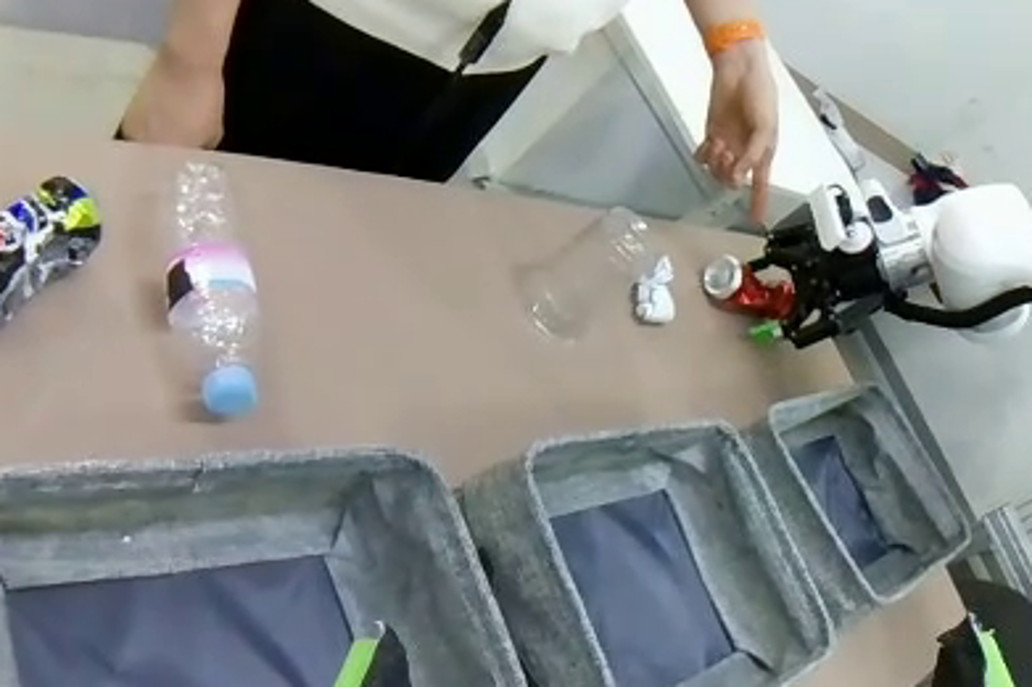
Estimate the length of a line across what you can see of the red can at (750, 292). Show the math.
Actual size ≈ 11.6 cm
Opposite edges: (703, 272), (793, 311)
Size in the image = √((793 - 703)² + (311 - 272)²) = 98 px
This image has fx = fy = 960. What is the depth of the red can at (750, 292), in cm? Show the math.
Depth = focal length × actual size / size in the image = 960 × 11.6 / 98 = 113.6 cm
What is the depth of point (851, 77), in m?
3.109
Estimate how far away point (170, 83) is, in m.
0.715
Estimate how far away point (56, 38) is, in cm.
168.4
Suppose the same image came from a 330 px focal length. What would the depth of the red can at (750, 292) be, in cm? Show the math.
Depth = focal length × actual size / size in the image = 330 × 11.6 / 98 = 39.1 cm
